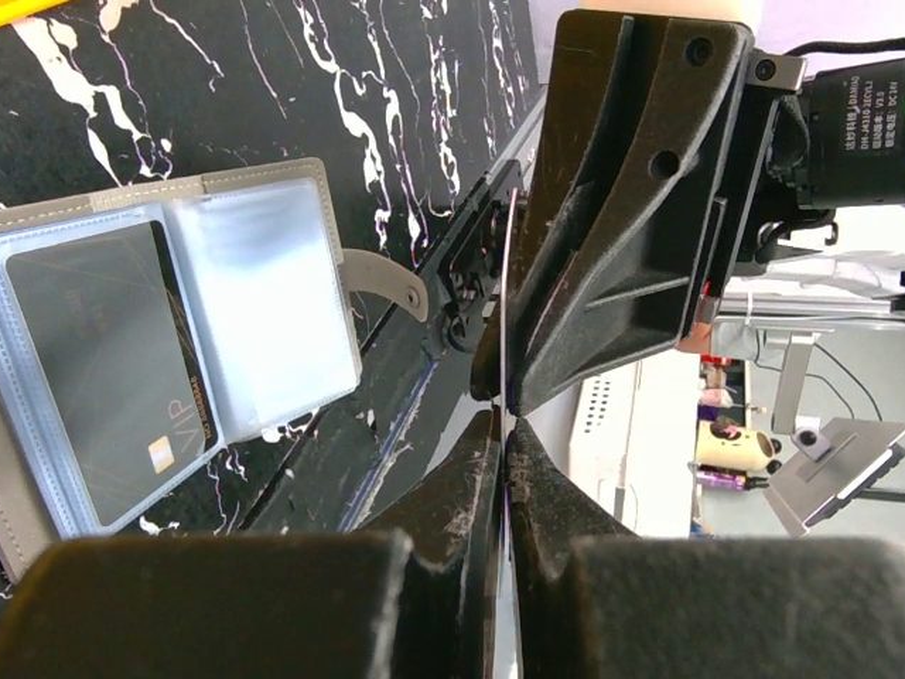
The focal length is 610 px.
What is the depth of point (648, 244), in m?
0.195
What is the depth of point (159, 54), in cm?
21.2
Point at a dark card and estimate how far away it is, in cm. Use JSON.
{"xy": [95, 283], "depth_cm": 17.9}
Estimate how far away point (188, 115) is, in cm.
22.6
